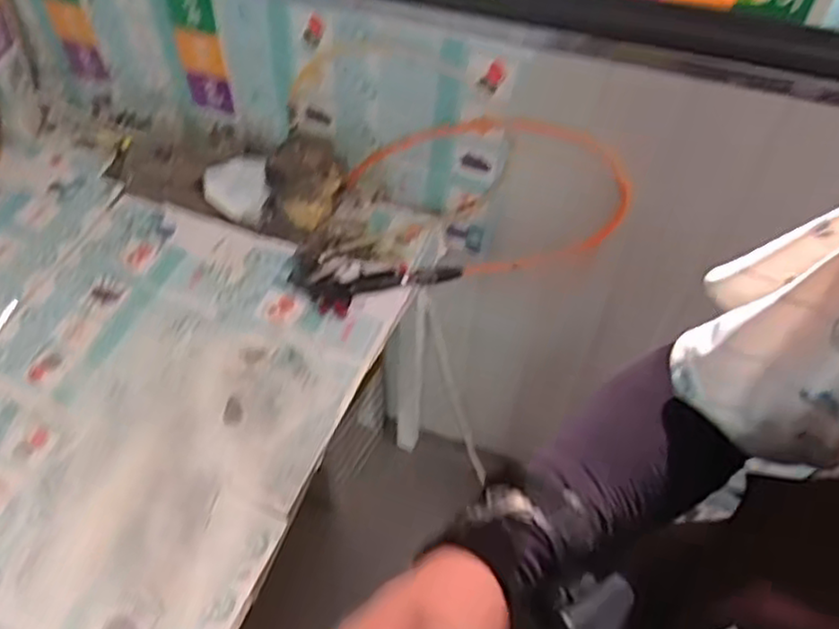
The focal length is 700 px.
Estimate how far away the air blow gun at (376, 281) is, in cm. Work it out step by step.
Endpoints: (292, 265), (461, 278)
Real span ~ 25.2 cm
Apparent span = sqrt((461 - 292)**2 + (278 - 265)**2) = 169 px
Depth = focal length * real span / apparent span = 700 * 25.2 / 169 = 104.4 cm
